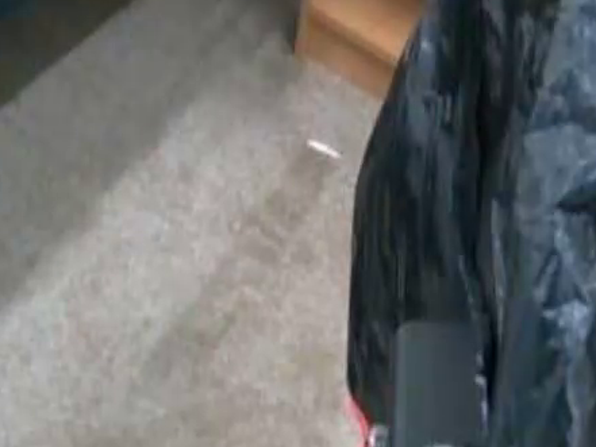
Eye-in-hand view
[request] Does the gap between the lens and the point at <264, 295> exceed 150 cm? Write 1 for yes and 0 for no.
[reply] 0
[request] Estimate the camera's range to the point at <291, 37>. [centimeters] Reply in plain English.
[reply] The point at <291, 37> has a depth from the camera of 103.1 cm.
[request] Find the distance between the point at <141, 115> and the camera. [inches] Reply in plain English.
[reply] Seen from the camera, the point at <141, 115> lies at a depth of 34.7 in.
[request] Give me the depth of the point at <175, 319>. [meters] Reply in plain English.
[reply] The estimated depth of the point at <175, 319> from the camera is 0.712 m.
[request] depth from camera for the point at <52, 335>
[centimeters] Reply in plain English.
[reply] Along the camera's viewing axis, the point at <52, 335> is 67.8 cm out.
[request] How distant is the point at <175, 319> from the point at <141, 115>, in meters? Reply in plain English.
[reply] The distance separating the point at <141, 115> and the point at <175, 319> is roughly 0.251 m.
